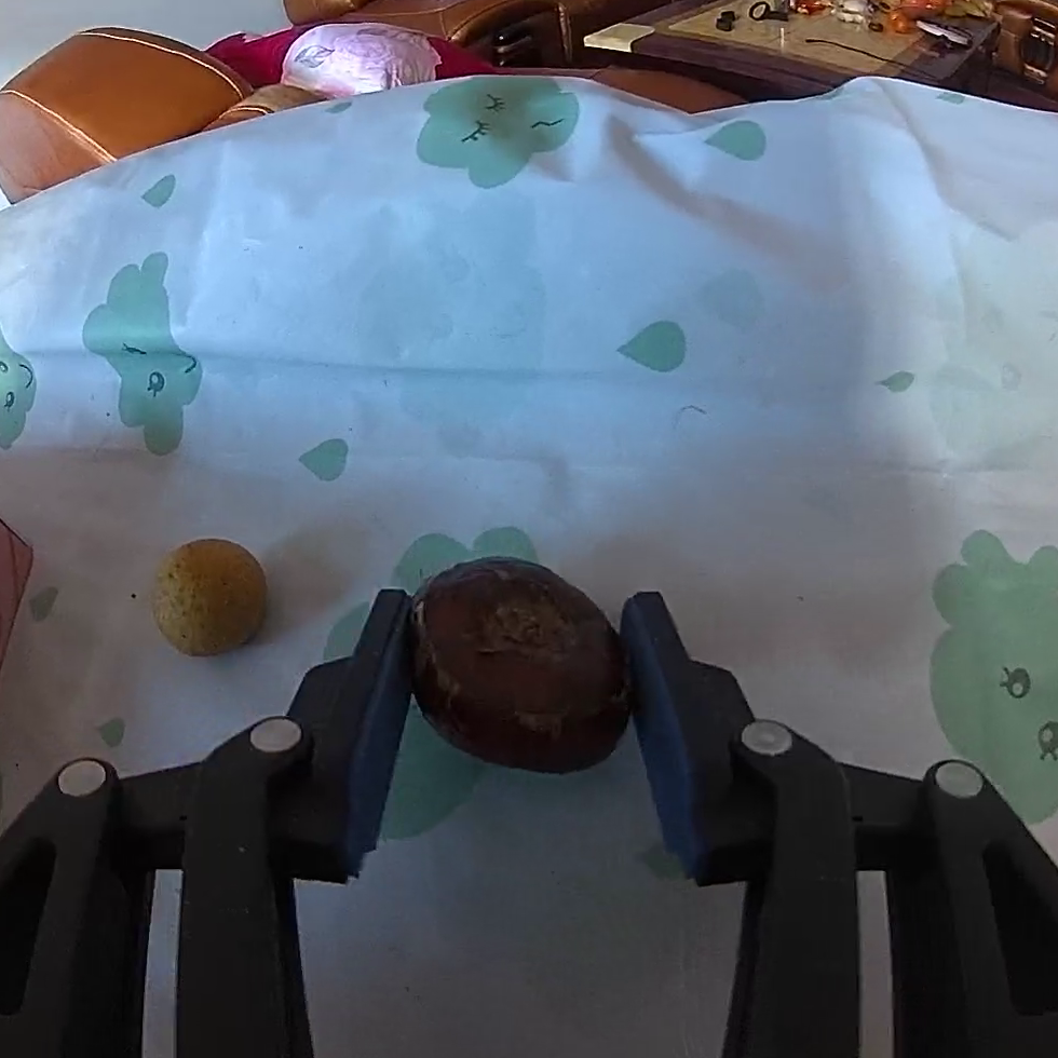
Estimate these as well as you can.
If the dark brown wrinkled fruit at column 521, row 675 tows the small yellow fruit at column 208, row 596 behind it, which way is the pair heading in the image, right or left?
Right

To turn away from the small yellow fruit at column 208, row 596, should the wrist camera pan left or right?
Right

